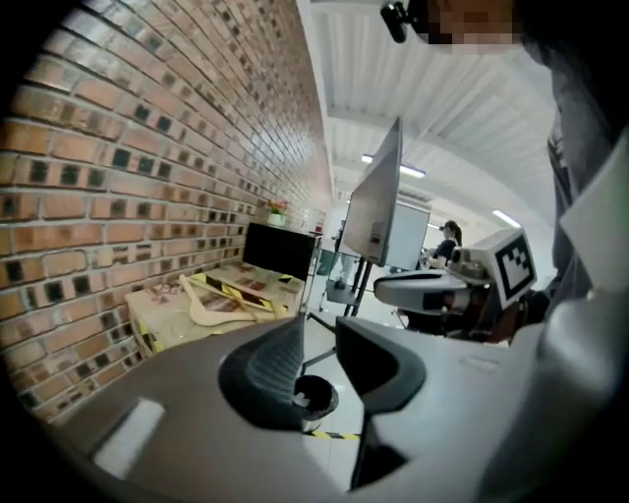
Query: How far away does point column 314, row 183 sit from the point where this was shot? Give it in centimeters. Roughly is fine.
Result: 214
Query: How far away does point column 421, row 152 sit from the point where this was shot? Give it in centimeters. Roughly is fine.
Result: 224
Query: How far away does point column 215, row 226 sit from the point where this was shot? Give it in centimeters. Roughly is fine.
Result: 57
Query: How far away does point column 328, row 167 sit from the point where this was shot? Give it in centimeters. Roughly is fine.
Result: 293
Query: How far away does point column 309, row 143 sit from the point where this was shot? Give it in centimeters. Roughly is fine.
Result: 140
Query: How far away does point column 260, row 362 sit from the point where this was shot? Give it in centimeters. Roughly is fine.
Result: 6
